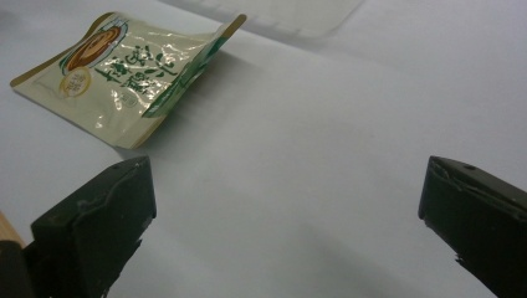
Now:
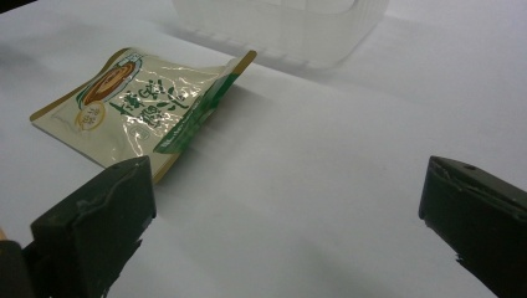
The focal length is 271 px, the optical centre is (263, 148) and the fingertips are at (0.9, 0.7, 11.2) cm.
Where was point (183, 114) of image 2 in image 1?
[172, 81]
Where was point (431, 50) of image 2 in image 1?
[426, 20]
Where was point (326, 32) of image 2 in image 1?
out of view
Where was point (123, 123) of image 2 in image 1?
[110, 90]
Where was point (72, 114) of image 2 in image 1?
[56, 80]
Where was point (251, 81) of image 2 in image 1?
[240, 48]
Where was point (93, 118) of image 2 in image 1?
[79, 85]
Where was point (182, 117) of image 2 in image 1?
[170, 83]
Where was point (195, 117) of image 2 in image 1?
[182, 83]
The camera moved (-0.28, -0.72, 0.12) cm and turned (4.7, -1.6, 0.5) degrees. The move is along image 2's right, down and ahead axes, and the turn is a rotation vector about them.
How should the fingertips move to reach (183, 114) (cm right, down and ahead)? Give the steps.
Same point in image 1: (172, 81)
Lens distortion: small
Corrected for the turn = (172, 81) rotated by (-4.7, 1.6, -0.5) degrees = (181, 105)
Shift in y = 105 − 114 = -9 px, too small to triangulate
Estimated depth ≈ 21.9 cm
Right of the camera = (x − centre x) × depth / focal length = (183 − 263) × 21.9 / 271 = -6.5 cm
Down from the camera = (y − centre y) × depth / focal length = (114 − 148) × 21.9 / 271 = -2.7 cm
From the fingertips = (right, down, depth) − fingertips = (-6.5, -2.7, 21.9) − (0.9, 0.7, 11.2) = (-7.4, -3.4, 10.7) cm
Between the fingers? no
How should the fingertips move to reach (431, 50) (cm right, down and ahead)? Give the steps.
Same point in image 1: (426, 20)
Lens distortion: small
Corrected for the turn = (426, 20) rotated by (-4.7, 1.6, -0.5) degrees = (430, 43)
Shift in y = 43 − 50 = -7 px, too small to triangulate
Estimated depth ≈ 24.9 cm
Right of the camera ≈ 15.7 cm
Down from the camera ≈ -9.2 cm
From the fingertips = (right, down, depth) − fingertips = (15.7, -9.2, 24.9) − (0.9, 0.7, 11.2) = (14.8, -9.9, 13.7) cm
Between the fingers? no
